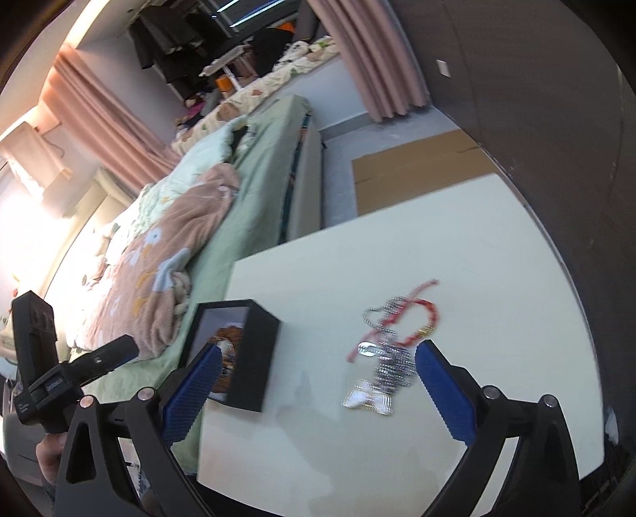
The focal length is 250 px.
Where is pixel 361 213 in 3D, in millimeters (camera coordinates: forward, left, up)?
(1020, -187, 253)

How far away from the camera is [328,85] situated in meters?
1.285

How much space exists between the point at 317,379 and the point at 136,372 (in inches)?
18.38

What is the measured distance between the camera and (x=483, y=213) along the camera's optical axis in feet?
0.770

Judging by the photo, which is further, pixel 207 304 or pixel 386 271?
pixel 207 304

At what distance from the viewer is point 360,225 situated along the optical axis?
325 millimetres

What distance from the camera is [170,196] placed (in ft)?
2.758

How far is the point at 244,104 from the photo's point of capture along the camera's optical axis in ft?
4.524

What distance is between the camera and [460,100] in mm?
823

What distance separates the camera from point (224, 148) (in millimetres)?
775

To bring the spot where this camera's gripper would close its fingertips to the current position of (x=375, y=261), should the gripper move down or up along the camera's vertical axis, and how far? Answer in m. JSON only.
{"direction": "up", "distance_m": 0.049}

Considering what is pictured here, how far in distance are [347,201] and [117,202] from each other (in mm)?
2270

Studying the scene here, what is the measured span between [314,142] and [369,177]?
0.401 meters

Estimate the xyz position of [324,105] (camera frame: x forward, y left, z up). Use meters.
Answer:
(1.412, -0.046, 1.155)

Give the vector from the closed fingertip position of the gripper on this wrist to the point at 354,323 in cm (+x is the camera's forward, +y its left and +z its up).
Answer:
(12.0, -3.7, -1.7)

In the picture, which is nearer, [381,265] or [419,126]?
[381,265]

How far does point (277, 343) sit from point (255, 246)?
0.282m

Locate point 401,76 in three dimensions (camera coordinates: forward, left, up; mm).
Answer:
(1097, -524, 1225)

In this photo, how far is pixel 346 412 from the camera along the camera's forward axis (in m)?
0.200

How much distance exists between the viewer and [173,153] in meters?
1.652

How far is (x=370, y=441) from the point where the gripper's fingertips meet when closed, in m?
0.126

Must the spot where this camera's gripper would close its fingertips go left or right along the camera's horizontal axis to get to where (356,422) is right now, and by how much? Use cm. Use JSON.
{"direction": "right", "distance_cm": 3.3}

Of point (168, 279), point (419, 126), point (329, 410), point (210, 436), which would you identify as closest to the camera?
point (329, 410)

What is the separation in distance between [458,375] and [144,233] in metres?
1.152

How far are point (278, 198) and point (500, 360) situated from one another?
25.48 inches

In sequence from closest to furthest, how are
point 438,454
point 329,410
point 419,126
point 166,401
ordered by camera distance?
point 166,401 → point 438,454 → point 329,410 → point 419,126

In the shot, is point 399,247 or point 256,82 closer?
point 399,247
